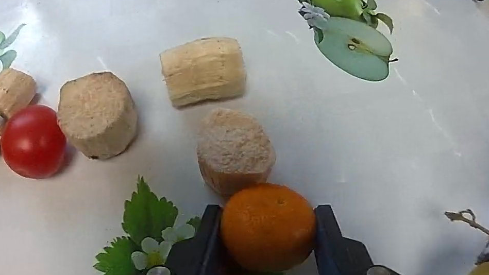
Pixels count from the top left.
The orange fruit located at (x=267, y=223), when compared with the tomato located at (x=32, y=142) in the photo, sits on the right.
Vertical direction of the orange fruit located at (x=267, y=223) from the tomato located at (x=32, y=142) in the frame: down
